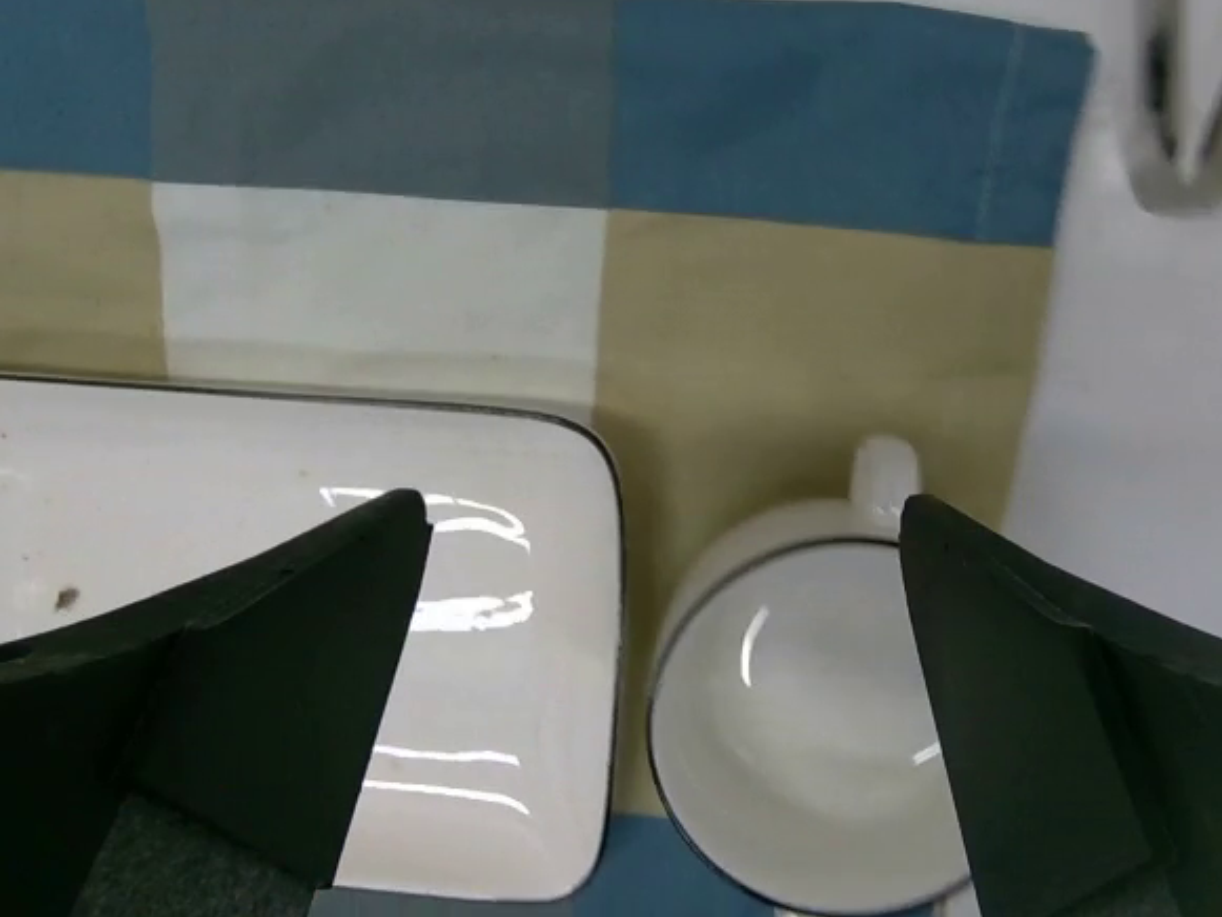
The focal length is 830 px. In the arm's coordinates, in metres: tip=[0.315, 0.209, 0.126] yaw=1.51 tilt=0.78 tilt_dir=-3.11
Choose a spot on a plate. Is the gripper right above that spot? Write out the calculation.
Plate: at (137, 488)
Going straight down, the gripper lands at: (708, 436)
Gap right in the image: about -0.185 m
Gap up in the image: about -0.018 m
Image right, in the arm's axes = (cos(yaw), sin(yaw)) = (cos(1.51), sin(1.51)) = (0.061, 0.998)
Image up, in the arm's axes = (-sin(yaw), cos(yaw)) = (-0.998, 0.061)
Move = gap right * image right + gap up * image up = -0.185 * (0.061, 0.998) + (-0.018) * (-0.998, 0.061) = (0.007, -0.186) m
Target = tip + move = (0.315, 0.209) + (0.007, -0.186) = (0.322, 0.023) m
Length of the move = sqrt(0.007^2 + (-0.186)^2) = 0.186 m
Lined up (within 0.02 m)? 0.186 >= 0.02, so no
